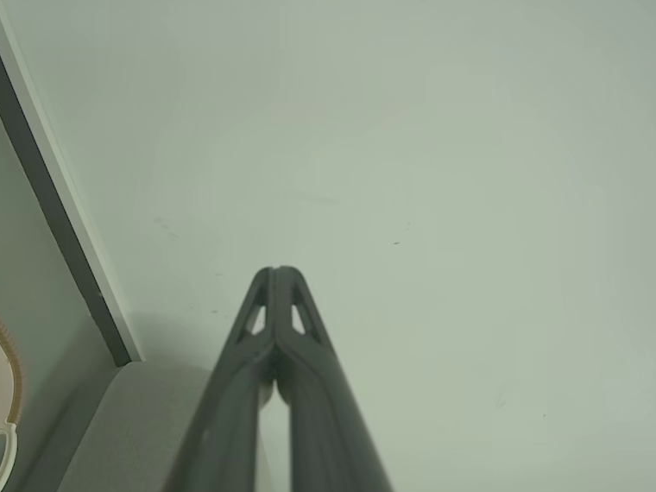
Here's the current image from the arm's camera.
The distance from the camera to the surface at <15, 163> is 585 mm.
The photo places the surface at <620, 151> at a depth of 575 mm.
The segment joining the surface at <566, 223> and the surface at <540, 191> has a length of 61 mm.
